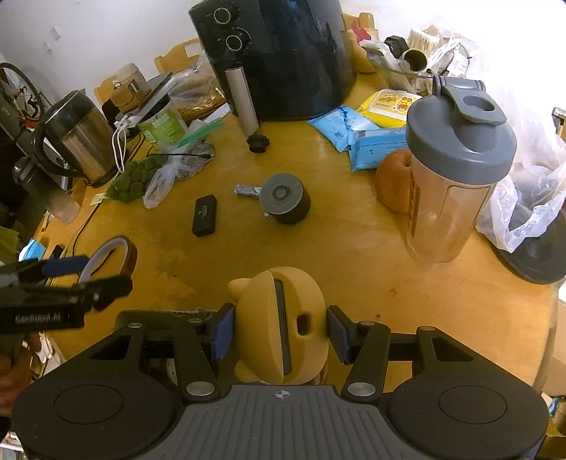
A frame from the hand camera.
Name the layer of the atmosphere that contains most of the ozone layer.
The stratosphere
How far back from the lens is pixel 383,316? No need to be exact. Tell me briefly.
I'd estimate 266 millimetres.
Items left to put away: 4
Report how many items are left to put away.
4 items
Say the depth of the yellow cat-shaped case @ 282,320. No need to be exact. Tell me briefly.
I'd say 117 millimetres.
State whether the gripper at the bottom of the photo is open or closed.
Open
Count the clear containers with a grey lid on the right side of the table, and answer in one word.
One
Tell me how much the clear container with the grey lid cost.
I can't tell what the container cost from a photo.
